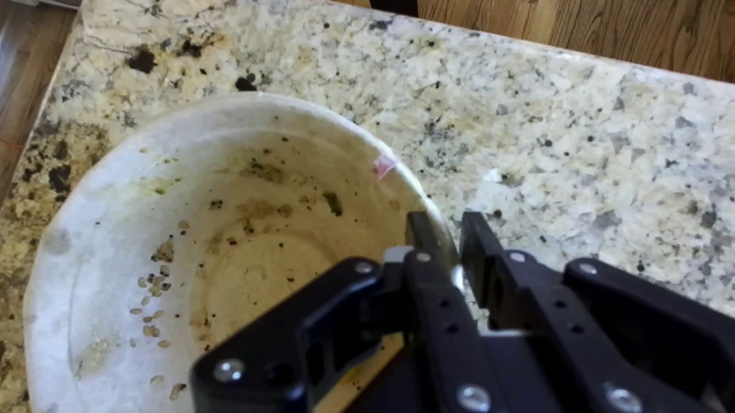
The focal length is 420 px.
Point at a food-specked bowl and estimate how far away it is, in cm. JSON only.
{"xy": [238, 197], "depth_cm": 21.2}
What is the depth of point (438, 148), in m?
0.24
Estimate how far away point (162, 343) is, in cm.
20.8
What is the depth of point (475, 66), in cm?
24.6
